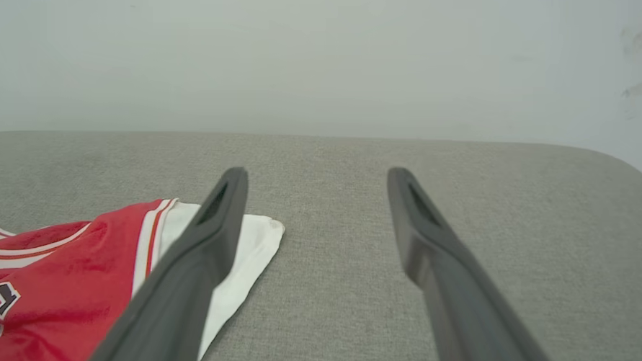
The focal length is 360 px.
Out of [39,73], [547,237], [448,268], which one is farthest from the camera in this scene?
[39,73]

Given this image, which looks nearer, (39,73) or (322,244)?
(322,244)

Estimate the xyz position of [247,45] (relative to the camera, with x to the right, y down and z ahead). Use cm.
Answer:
(-12.7, -23.4, 58.7)

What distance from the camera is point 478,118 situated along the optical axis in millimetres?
626

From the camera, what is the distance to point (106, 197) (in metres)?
0.372

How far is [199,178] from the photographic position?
1.307 ft

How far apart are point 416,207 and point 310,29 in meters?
0.538

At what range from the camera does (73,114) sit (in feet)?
2.309

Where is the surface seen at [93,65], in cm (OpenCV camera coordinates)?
(-43.4, -21.9, 63.6)

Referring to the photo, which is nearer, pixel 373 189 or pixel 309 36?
pixel 373 189

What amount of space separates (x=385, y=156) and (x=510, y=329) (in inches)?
15.20

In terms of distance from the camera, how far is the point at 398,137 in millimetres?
663

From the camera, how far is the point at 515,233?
32.8 centimetres

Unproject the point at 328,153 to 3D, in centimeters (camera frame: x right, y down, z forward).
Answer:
(0.9, -3.5, 45.2)

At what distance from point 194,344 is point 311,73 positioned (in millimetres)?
580

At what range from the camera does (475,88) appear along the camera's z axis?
594 mm

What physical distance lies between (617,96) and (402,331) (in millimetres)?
605

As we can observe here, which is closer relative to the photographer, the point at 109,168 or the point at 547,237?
the point at 547,237

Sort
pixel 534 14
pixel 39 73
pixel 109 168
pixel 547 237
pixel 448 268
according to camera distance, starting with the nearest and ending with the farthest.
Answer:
pixel 448 268, pixel 547 237, pixel 109 168, pixel 534 14, pixel 39 73

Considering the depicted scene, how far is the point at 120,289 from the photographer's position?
0.260 m

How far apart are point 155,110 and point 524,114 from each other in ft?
2.255

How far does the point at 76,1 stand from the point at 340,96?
0.493m

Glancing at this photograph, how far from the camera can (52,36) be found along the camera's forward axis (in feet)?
2.005
